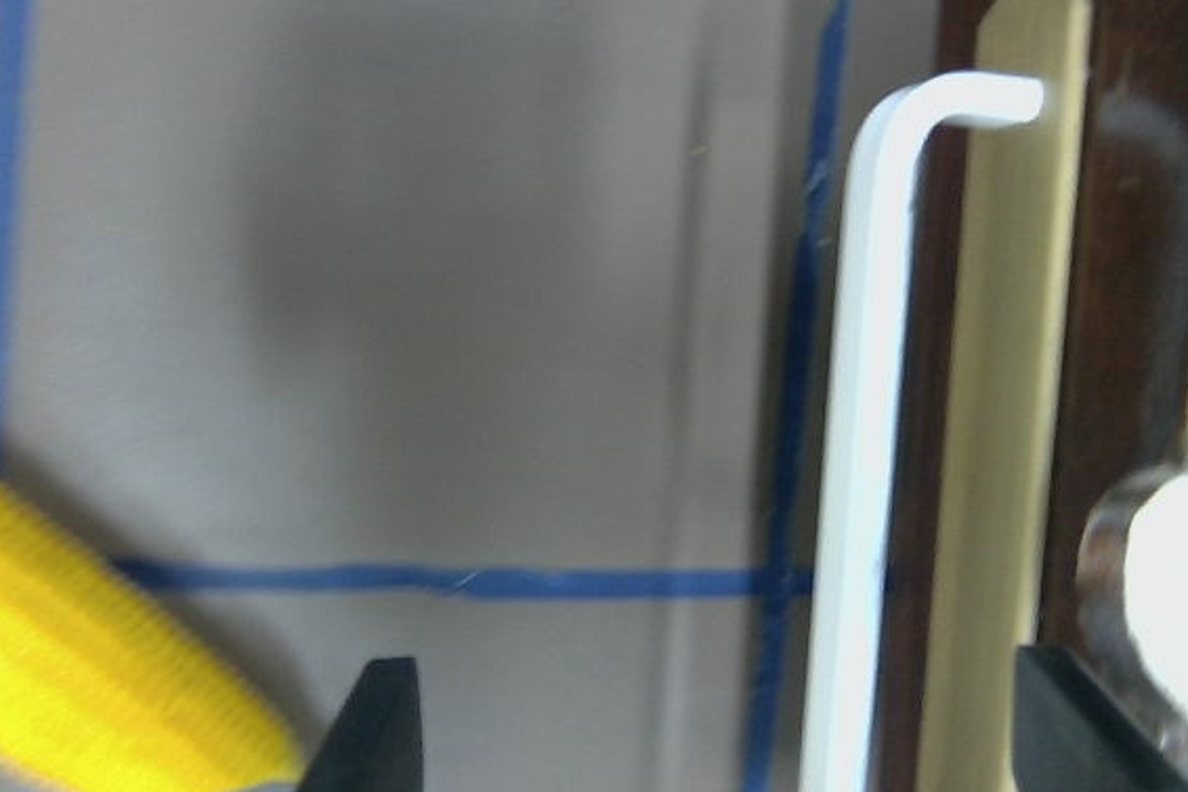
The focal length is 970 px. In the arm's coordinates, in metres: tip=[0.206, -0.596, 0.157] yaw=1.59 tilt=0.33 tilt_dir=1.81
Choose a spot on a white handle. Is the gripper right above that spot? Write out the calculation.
White handle: at (870, 446)
Spot straight below the gripper: (518, 485)
Error right in the image: about 0.039 m
Error up in the image: about 0.033 m
Image right, in the arm's axes = (cos(yaw), sin(yaw)) = (cos(1.59), sin(1.59)) = (-0.019, 1.000)
Image up, in the arm's axes = (-sin(yaw), cos(yaw)) = (-1.000, -0.019)
Move = error right * image right + error up * image up = 0.039 * (-0.019, 1.000) + 0.033 * (-1.000, -0.019) = (-0.034, 0.038) m
New position = tip + move = (0.206, -0.596) + (-0.034, 0.038) = (0.172, -0.558) m
Length of the move = sqrt((-0.034)^2 + 0.038^2) = 0.051 m
Lined up (within 0.02 m)? 0.051 >= 0.02, so no
